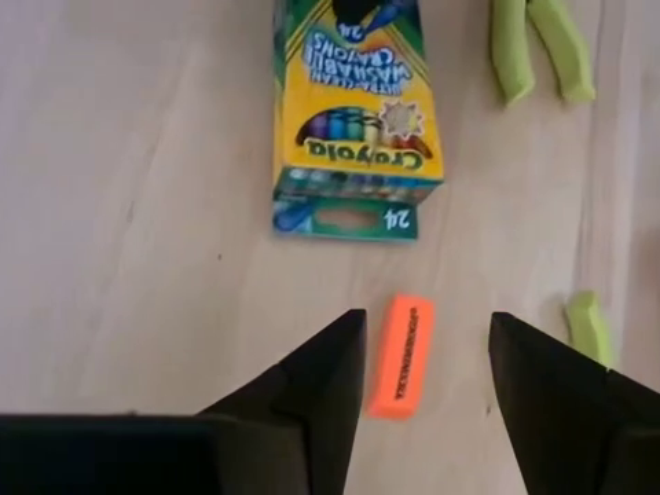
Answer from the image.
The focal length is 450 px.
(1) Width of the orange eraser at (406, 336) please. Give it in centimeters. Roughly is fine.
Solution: 2 cm.
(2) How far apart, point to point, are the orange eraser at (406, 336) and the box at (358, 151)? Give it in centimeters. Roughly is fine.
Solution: 9 cm.
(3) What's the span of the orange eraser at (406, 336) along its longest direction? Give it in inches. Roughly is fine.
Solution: 2 in.
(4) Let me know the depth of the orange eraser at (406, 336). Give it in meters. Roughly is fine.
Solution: 0.21 m.
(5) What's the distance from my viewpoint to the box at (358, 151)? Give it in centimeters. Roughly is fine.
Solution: 19 cm.
